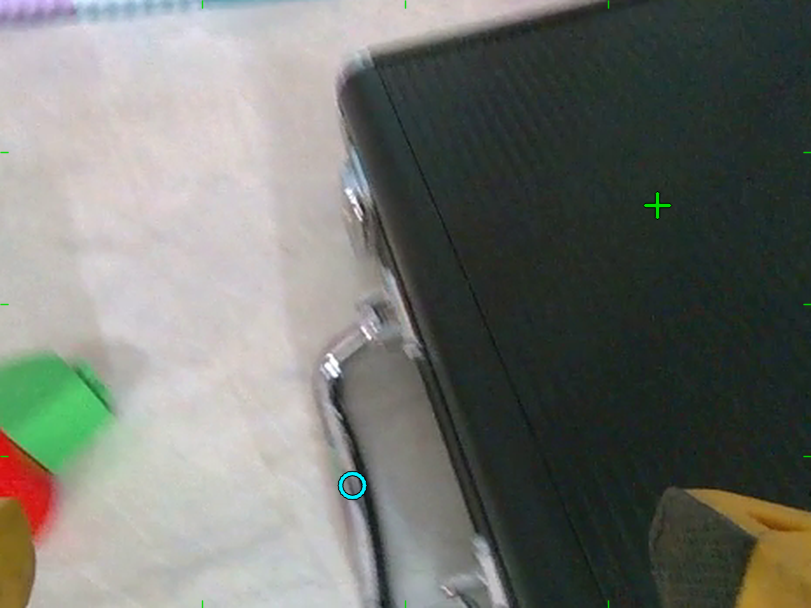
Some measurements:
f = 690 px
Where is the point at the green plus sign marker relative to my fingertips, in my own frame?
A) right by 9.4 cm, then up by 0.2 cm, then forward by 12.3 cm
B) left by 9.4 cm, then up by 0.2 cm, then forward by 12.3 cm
A)

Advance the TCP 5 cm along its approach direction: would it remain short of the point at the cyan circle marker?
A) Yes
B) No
A)

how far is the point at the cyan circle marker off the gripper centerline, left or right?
right by 0.4 cm

